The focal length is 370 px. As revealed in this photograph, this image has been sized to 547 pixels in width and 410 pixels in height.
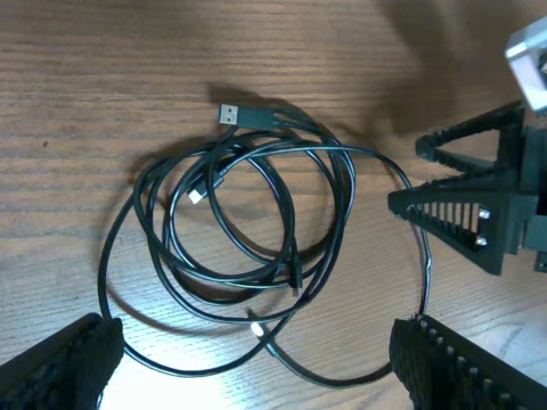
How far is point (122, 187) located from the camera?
241 mm

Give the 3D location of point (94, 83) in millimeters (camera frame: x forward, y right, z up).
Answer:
(231, -115, 78)

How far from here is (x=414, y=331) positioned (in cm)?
9.4

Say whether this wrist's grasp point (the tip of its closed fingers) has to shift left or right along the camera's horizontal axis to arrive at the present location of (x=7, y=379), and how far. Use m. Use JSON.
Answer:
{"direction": "left", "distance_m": 0.040}

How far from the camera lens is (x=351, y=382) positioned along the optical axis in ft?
1.08

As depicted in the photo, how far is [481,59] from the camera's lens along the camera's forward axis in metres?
0.38

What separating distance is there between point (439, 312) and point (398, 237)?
95 mm

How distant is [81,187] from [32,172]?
0.03 m

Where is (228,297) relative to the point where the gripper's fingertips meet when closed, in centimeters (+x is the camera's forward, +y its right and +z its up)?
(18.2, -2.9, -3.6)

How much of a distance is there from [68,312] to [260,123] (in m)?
0.18

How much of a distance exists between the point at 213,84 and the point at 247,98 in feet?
0.09

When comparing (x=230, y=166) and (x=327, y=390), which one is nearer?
(x=230, y=166)

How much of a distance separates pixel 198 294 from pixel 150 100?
0.14m

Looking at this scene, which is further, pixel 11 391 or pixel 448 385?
pixel 448 385

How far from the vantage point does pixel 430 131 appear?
1.159 feet

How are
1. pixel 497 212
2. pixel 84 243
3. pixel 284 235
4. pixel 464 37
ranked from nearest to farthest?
pixel 497 212, pixel 84 243, pixel 284 235, pixel 464 37

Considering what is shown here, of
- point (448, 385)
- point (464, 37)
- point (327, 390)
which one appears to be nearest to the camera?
point (448, 385)

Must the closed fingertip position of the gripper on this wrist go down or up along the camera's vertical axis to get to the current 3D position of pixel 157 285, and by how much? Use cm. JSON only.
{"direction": "down", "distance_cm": 2.2}

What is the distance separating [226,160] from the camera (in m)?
0.26

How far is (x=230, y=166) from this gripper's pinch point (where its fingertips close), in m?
0.18

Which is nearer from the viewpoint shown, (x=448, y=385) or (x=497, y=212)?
(x=448, y=385)

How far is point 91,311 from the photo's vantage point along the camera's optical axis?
0.777ft

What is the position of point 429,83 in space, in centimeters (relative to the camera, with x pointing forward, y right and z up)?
(35.0, 14.5, 11.3)

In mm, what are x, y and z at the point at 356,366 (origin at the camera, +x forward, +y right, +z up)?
(331, 73, -143)

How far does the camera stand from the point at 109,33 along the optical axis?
0.23 metres

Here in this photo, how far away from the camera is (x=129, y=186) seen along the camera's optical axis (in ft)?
0.80

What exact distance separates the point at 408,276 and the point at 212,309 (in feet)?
0.62
